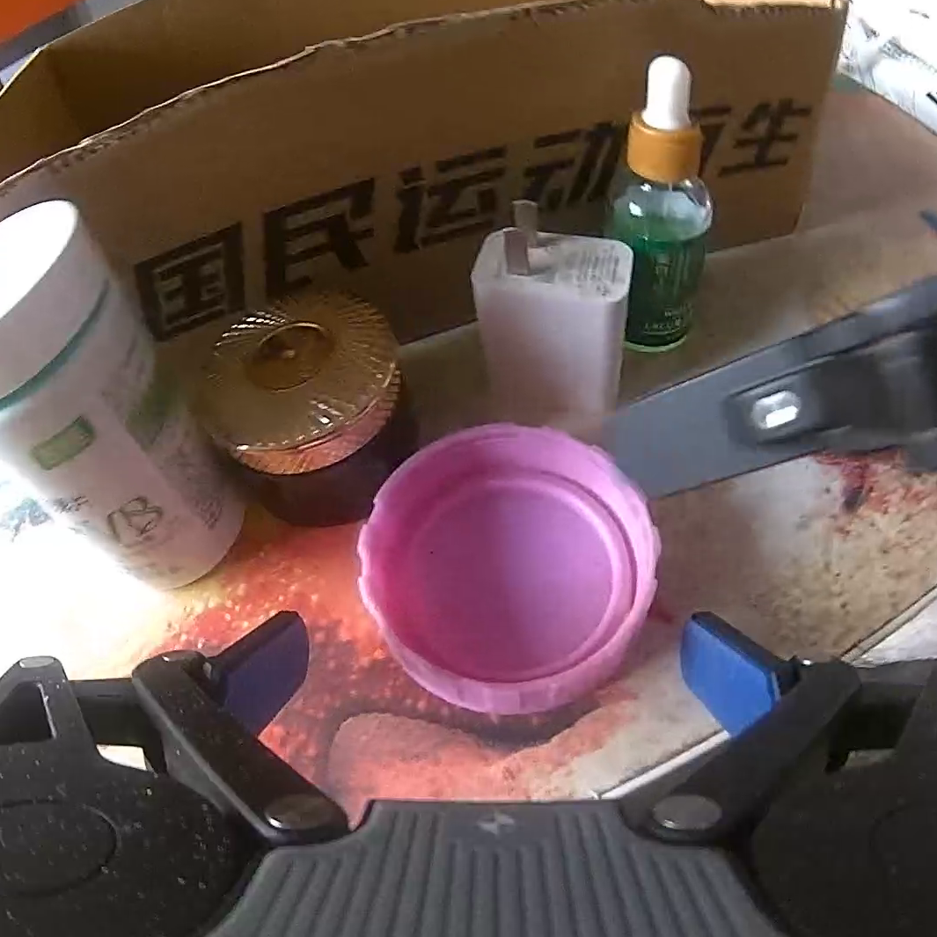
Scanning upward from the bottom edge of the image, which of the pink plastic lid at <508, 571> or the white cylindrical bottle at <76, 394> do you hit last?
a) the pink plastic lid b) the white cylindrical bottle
b)
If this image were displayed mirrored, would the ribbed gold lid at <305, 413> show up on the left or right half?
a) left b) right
b)
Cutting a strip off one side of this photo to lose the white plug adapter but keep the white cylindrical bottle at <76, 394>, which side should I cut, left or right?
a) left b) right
b)
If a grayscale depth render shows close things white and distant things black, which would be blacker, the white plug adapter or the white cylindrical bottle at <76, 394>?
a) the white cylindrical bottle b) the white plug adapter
b)
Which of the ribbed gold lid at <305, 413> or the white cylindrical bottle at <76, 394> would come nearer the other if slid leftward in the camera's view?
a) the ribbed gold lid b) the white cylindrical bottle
a)
